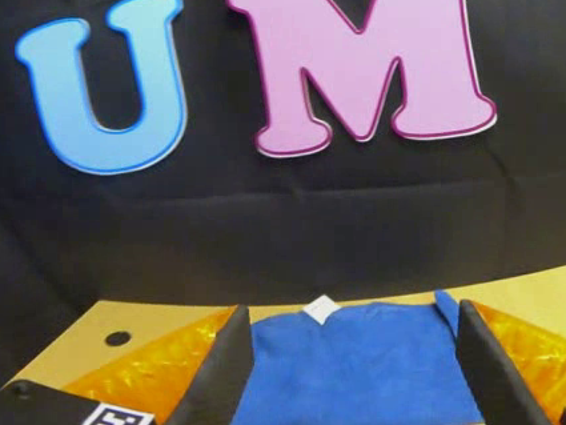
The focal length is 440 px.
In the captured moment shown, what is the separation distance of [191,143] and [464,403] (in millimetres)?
585

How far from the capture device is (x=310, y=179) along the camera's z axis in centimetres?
66.9

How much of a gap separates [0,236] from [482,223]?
0.949 m

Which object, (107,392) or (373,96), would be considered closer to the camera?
(107,392)

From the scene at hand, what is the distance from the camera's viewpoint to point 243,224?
0.727 metres

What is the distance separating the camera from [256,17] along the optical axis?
55.5 cm

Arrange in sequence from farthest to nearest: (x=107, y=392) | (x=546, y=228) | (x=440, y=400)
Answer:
(x=546, y=228)
(x=440, y=400)
(x=107, y=392)

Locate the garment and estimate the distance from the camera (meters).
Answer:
[354, 373], 0.567 meters

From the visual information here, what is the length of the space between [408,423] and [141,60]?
2.260 feet

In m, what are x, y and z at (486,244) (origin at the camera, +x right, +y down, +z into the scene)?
(0.350, 0.075, 0.684)

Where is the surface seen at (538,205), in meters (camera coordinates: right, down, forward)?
(0.431, 0.004, 0.634)

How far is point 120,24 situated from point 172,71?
125 millimetres

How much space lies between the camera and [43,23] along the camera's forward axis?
57.0 centimetres

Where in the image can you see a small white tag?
(322, 309)

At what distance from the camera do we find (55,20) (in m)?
0.567

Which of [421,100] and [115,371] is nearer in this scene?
[115,371]

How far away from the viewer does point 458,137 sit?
1.959ft

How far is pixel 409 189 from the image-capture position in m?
0.652

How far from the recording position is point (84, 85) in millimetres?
628
